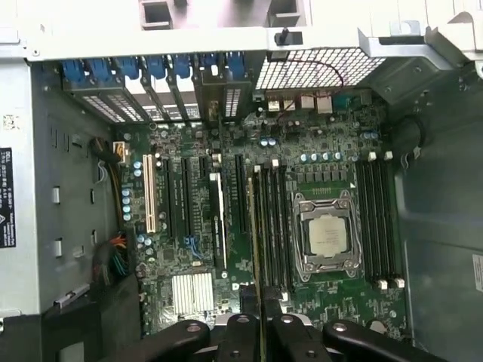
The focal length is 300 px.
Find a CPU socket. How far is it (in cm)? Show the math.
Position in the image: (326, 235)
Opposite edges: (323, 200), (329, 271)
Apparent size = sqrt((329 - 323)^2 + (271 - 200)^2) = 71 px
True size: about 8.2 cm
Depth = focal length * true size / apparent size = 300 * 8.2 / 71 = 34.6 cm
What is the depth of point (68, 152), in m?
0.239
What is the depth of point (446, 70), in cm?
23.0
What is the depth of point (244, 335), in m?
0.104
